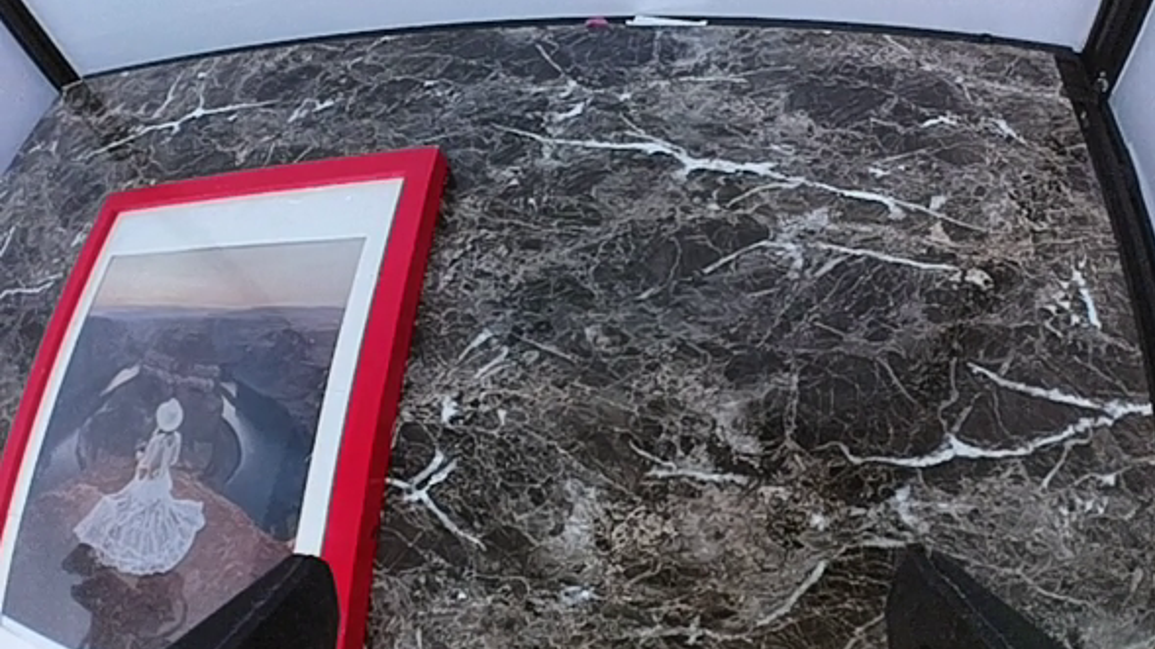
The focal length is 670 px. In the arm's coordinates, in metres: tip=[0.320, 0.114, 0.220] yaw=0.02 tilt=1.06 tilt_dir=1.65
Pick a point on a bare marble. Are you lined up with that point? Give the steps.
Bare marble: at (773, 318)
Going straight down, the gripper lands at: (671, 646)
Error right in the image: about 0.061 m
Error up in the image: about 0.164 m
Image right, in the arm's axes = (cos(yaw), sin(yaw)) = (cos(0.02), sin(0.02)) = (1.000, 0.020)
Image up, in the arm's axes = (-sin(yaw), cos(yaw)) = (-0.020, 1.000)
Move = error right * image right + error up * image up = 0.061 * (1.000, 0.020) + 0.164 * (-0.020, 1.000) = (0.058, 0.165) m
New position = tip + move = (0.320, 0.114) + (0.058, 0.165) = (0.378, 0.279) m
Distance to move = sqrt(0.058^2 + 0.165^2) = 0.175 m
Lined up (within 0.02 m)? 0.175 >= 0.02, so no
